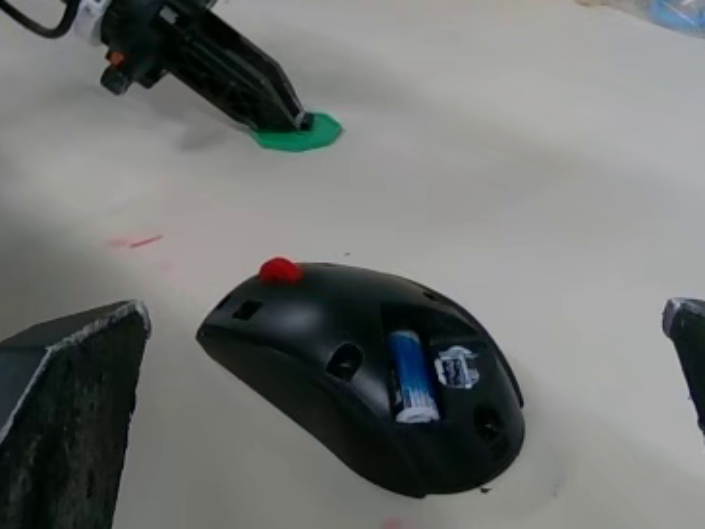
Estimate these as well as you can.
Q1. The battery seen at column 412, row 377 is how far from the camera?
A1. Around 21 centimetres

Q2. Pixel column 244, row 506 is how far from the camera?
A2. Around 20 centimetres

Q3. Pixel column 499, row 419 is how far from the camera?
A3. Around 21 centimetres

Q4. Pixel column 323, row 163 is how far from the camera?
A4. Around 37 centimetres

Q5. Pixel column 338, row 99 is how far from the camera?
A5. Around 44 centimetres

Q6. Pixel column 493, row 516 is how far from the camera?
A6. Around 20 centimetres

